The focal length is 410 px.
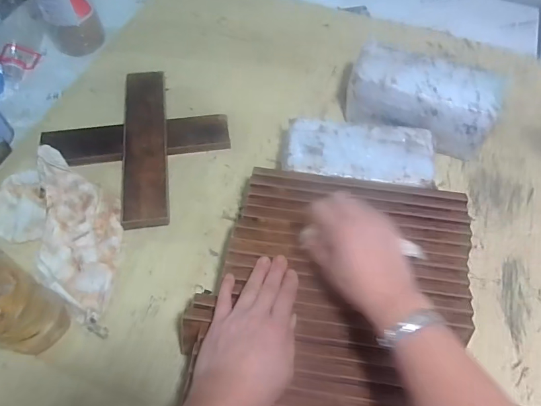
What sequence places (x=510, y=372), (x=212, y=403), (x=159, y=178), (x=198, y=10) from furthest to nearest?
(x=198, y=10), (x=159, y=178), (x=510, y=372), (x=212, y=403)

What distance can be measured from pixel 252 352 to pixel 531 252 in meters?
0.421

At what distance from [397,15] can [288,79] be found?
0.318 metres

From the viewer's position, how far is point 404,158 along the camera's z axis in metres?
0.560

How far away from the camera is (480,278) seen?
0.541 meters

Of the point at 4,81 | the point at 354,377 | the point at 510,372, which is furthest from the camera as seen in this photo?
the point at 4,81

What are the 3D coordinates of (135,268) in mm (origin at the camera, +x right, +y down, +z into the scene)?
(-173, 84, 524)

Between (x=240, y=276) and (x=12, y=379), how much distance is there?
280mm

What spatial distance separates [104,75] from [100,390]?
0.495 metres

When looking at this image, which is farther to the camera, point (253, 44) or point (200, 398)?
point (253, 44)

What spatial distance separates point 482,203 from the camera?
23.78 inches

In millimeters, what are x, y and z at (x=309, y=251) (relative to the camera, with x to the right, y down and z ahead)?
(42, 53, 445)

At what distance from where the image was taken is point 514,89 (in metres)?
0.741

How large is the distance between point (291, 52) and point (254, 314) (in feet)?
1.738

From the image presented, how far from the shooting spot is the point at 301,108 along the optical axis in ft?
2.273

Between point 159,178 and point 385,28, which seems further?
point 385,28

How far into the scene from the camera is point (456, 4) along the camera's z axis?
896mm

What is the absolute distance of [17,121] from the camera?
661mm

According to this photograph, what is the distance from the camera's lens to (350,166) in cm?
55.4

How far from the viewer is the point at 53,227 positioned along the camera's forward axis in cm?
51.4

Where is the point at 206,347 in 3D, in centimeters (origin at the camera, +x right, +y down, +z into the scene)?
(-6.3, 14.3, 40.6)

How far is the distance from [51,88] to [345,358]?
65.9cm
